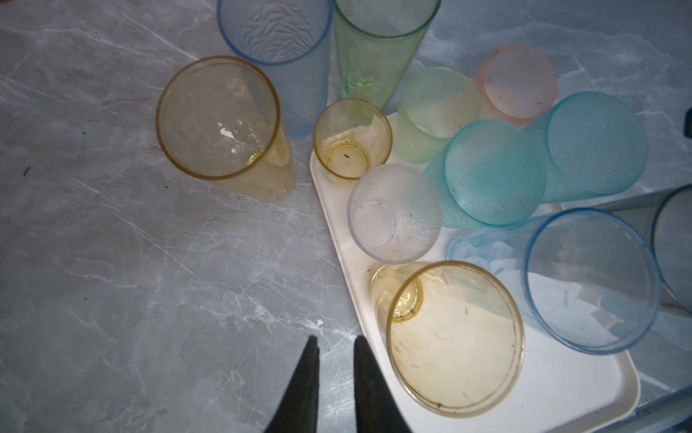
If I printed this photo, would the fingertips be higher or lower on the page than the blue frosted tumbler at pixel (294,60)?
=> lower
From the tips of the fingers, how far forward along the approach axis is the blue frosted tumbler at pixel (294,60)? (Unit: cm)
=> 13 cm
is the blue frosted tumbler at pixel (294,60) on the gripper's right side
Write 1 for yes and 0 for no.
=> 0
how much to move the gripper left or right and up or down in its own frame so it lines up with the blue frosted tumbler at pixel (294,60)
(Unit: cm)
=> 3 cm left, then 10 cm up
